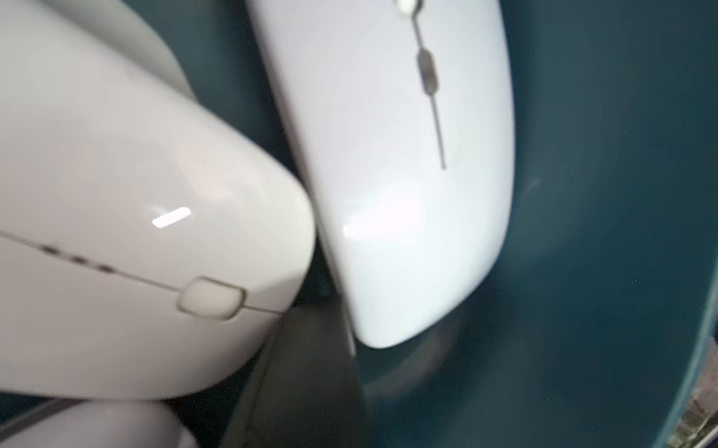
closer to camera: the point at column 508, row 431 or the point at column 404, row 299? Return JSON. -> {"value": "point at column 404, row 299"}
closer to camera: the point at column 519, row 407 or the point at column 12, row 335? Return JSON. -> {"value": "point at column 12, row 335"}
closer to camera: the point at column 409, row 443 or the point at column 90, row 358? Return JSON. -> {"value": "point at column 90, row 358"}
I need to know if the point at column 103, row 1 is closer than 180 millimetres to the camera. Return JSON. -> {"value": true}
